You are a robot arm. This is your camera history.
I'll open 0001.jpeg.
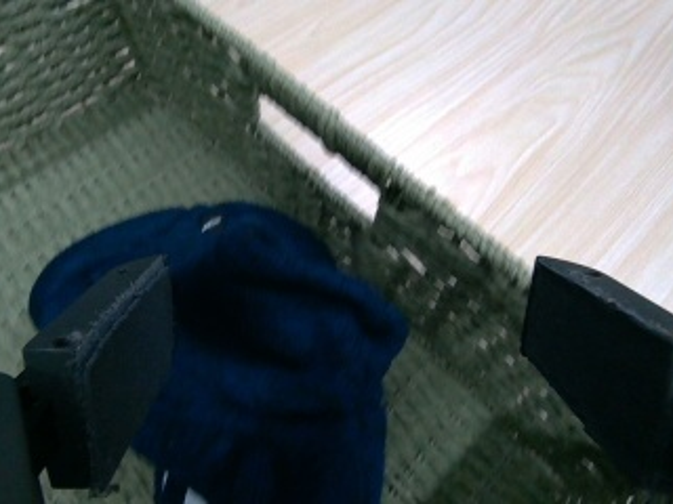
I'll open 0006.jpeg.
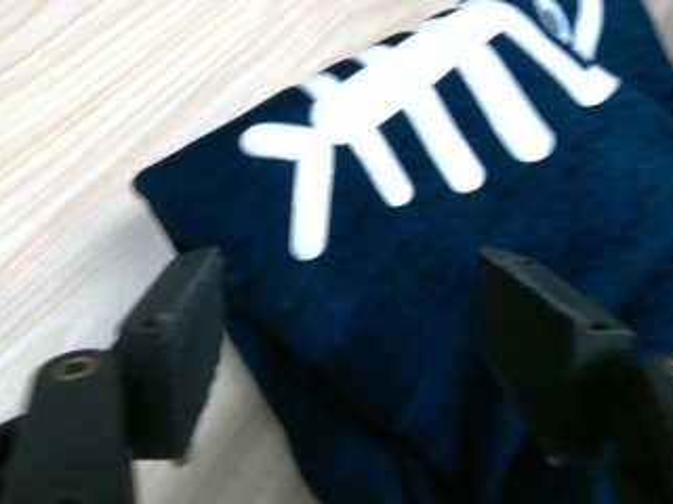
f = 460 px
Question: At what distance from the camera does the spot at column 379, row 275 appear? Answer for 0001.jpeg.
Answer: From the look of it, the spot at column 379, row 275 is 23.5 centimetres from the camera.

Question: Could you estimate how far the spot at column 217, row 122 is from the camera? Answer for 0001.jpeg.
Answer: The camera depth at the spot at column 217, row 122 is 27.4 centimetres.

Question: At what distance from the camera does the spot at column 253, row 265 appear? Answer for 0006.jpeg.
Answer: Along the camera's viewing axis, the spot at column 253, row 265 is 13.3 centimetres out.

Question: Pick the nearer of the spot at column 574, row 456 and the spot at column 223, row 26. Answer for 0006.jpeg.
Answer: Between the spot at column 574, row 456 and the spot at column 223, row 26, the one closer to the camera is the spot at column 574, row 456.

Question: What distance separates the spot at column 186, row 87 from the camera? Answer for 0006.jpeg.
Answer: The camera sees the spot at column 186, row 87 at a depth of 18.5 centimetres.

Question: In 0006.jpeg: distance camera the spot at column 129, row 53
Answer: From where the picture was taken, the spot at column 129, row 53 is about 18.7 centimetres away.

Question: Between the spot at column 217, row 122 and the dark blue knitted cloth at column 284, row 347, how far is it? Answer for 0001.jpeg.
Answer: The dark blue knitted cloth at column 284, row 347 and the spot at column 217, row 122 sit about 17.3 centimetres from each other.

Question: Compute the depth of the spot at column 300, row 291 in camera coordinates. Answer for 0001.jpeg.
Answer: The image puts the spot at column 300, row 291 at a depth of 15.4 centimetres.

